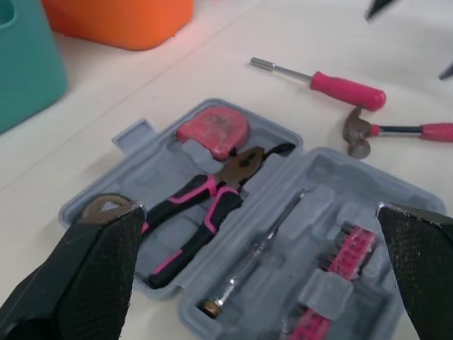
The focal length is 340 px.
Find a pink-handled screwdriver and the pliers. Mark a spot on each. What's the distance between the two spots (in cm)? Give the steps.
Pink-handled screwdriver: pixel (367, 97), depth: about 37.1 cm
Pliers: pixel (223, 185), depth: about 28.8 cm
Gap across the image: about 18.2 cm
Depth gap = 37.1 - 28.8 = 8.3 cm
Straight-line distance = sqrt(gap across the image^2 + depth gap^2) = sqrt(18.2^2 + 8.3^2) = 20.0 cm
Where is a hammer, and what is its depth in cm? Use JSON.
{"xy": [357, 129], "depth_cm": 34.2}
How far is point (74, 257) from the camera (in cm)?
6.5
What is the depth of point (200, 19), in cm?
52.8
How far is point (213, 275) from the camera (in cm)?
23.2
